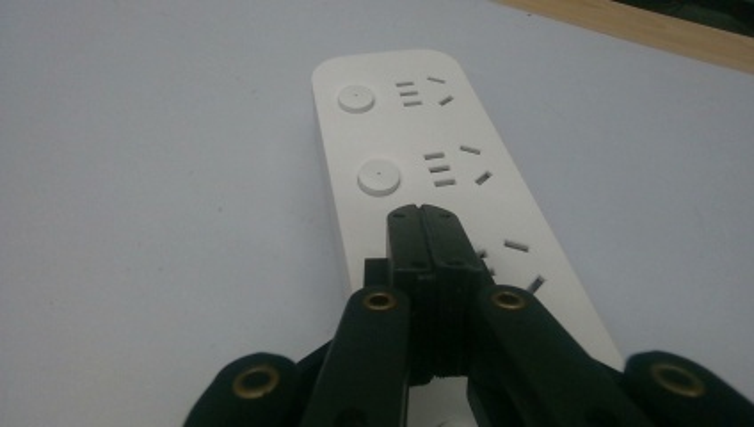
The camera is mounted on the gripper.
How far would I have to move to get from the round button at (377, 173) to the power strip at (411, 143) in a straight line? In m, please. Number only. 0.021
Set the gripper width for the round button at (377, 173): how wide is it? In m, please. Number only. 0.014
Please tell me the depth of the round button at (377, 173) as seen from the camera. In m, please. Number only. 0.132
